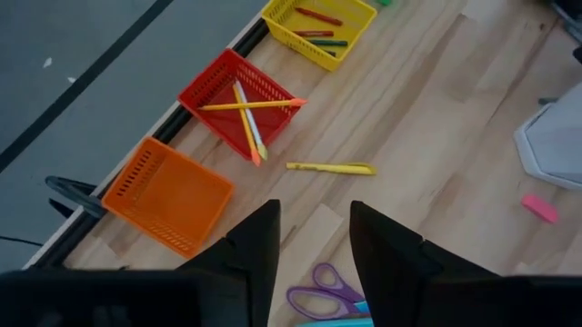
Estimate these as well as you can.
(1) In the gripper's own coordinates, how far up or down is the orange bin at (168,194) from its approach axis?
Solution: 139 mm down
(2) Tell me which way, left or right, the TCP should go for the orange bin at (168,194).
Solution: left
